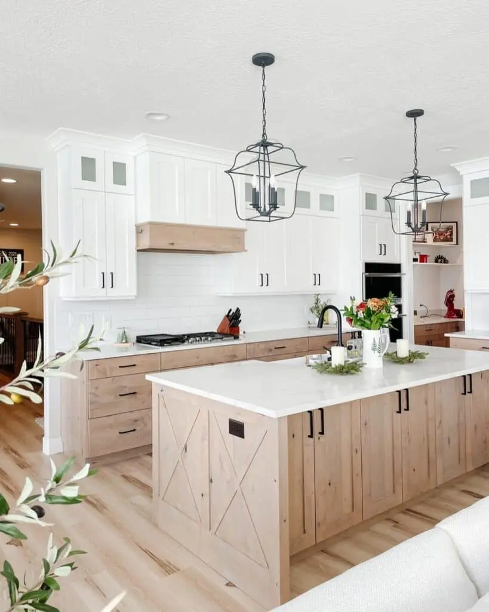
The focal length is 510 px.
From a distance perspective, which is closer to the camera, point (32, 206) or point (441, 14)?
point (441, 14)

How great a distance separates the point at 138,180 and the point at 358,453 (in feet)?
9.82

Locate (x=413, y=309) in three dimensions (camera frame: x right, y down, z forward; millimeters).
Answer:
(2164, 50, 6582)

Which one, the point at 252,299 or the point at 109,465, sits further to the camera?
the point at 252,299

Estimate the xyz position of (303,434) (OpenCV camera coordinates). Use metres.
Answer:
(0.29, 0.63, 2.50)

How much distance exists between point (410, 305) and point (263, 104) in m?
3.98

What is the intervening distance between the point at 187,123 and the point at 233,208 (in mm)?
1174

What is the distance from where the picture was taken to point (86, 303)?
14.9ft

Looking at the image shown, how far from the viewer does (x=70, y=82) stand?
3.12 m

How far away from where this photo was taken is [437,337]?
273 inches

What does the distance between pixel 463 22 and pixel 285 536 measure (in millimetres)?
2552

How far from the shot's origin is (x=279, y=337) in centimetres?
514

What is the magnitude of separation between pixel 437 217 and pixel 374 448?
5.87 m

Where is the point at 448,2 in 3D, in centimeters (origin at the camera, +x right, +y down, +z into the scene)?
(93, -138, 234)

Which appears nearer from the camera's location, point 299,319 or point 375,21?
point 375,21

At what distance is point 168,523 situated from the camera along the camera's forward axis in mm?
2869

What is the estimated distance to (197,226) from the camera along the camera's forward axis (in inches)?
185

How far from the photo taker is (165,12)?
236cm

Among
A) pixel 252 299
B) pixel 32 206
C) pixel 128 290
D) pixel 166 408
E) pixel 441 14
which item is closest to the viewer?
pixel 441 14

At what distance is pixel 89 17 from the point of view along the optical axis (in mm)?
2389

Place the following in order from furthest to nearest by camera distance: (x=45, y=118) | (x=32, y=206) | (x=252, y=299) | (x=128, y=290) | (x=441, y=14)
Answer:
(x=32, y=206) > (x=252, y=299) > (x=128, y=290) > (x=45, y=118) > (x=441, y=14)

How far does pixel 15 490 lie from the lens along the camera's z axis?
11.8 feet

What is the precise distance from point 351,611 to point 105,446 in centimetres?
325
